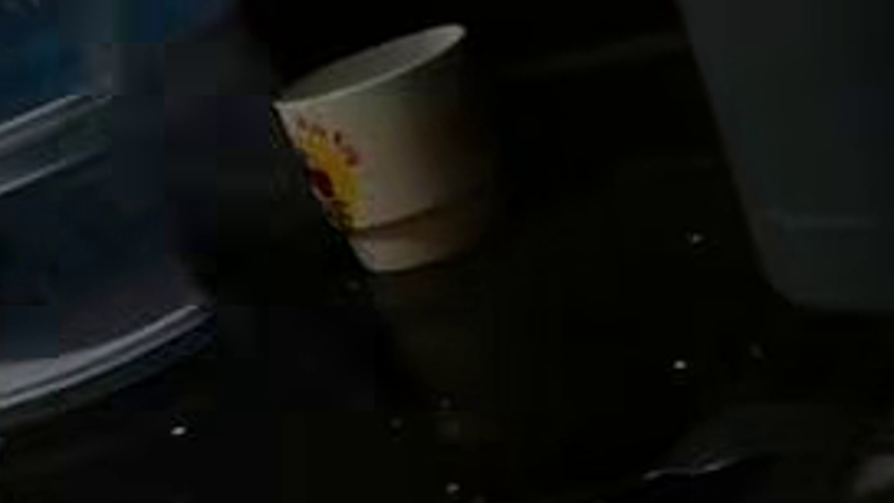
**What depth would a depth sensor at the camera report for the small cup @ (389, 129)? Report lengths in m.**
I'd say 0.516m.

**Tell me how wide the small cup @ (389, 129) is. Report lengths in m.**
Looks like 0.074m.

